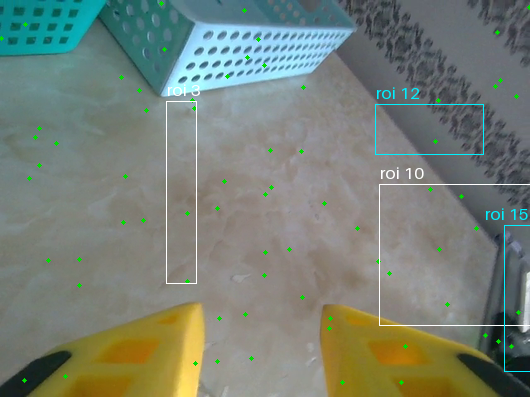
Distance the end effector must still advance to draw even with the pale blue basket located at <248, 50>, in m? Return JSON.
{"answer_m": 0.254}

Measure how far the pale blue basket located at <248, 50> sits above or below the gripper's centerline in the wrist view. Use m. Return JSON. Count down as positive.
{"down_m": -0.066}

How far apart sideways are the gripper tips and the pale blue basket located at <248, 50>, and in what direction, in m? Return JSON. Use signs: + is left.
{"left_m": 0.012}

